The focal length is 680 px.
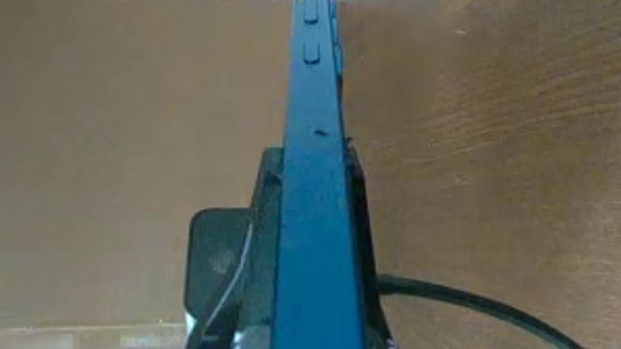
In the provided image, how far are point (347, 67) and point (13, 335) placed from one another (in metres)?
0.463

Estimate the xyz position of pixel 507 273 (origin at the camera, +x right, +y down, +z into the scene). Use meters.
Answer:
(0.128, 0.063, 0.439)

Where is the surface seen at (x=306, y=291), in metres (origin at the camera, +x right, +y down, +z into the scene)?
(0.000, 0.015, 0.089)

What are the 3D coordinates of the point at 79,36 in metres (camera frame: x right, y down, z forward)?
(-0.262, -0.158, 0.762)

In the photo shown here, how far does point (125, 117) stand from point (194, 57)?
0.347ft

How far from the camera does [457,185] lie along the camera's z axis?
511 mm

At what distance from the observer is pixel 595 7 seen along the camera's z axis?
0.340m

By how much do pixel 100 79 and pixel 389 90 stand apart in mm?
332

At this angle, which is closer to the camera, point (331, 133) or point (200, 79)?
point (331, 133)

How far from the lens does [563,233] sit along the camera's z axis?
374 mm

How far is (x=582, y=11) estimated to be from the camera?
352 mm

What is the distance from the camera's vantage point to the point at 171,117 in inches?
30.57

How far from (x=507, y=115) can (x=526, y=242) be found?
3.22 inches

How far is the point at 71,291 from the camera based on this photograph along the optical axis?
0.735 m

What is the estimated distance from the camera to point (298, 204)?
0.337 feet

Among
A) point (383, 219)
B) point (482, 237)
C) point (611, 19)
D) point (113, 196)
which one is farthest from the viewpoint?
point (113, 196)

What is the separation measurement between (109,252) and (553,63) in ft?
1.750

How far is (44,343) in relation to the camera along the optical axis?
72.3 centimetres

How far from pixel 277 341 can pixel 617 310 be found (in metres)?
0.299

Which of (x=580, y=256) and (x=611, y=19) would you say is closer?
(x=611, y=19)

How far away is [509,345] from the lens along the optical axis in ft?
1.437

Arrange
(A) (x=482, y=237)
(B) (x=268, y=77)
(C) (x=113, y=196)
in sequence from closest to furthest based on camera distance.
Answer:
(A) (x=482, y=237)
(C) (x=113, y=196)
(B) (x=268, y=77)

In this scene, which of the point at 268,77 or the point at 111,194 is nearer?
the point at 111,194
